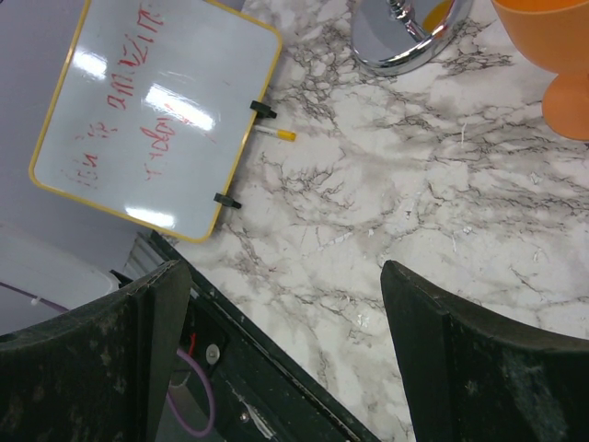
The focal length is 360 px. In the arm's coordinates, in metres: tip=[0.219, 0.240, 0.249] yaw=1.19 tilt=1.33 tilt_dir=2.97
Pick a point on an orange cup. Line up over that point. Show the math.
Orange cup: at (547, 29)
Where the gripper would land: (467, 318)
Offset right in the image ≈ 0.110 m
Offset up in the image ≈ 0.120 m
Image right, in the arm's axes = (cos(yaw), sin(yaw)) = (cos(1.19), sin(1.19)) = (0.372, 0.928)
Image up, in the arm's axes = (-sin(yaw), cos(yaw)) = (-0.928, 0.372)
Move = offset right · image right + offset up · image up = 0.110 · (0.372, 0.928) + 0.120 · (-0.928, 0.372) = (-0.070, 0.147) m
Target = tip + move = (0.219, 0.240) + (-0.070, 0.147) = (0.149, 0.387) m
Length of the move = √((-0.070)² + 0.147²) = 0.163 m
Already lined up (within 0.02 m)? 0.163 ≥ 0.02, so no
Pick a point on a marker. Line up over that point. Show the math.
Marker: at (281, 133)
Where the gripper would land: (467, 318)
Offset right in the image ≈ -0.206 m
Offset up in the image ≈ 0.281 m
Image right, in the arm's axes = (cos(yaw), sin(yaw)) = (cos(1.19), sin(1.19)) = (0.372, 0.928)
Image up, in the arm's axes = (-sin(yaw), cos(yaw)) = (-0.928, 0.372)
Move = offset right · image right + offset up · image up = -0.206 · (0.372, 0.928) + 0.281 · (-0.928, 0.372) = (-0.337, -0.087) m
Target = tip + move = (0.219, 0.240) + (-0.337, -0.087) = (-0.118, 0.153) m
Length of the move = √((-0.337)² + (-0.087)²) = 0.348 m
Already lined up (within 0.02 m)? 0.348 ≥ 0.02, so no
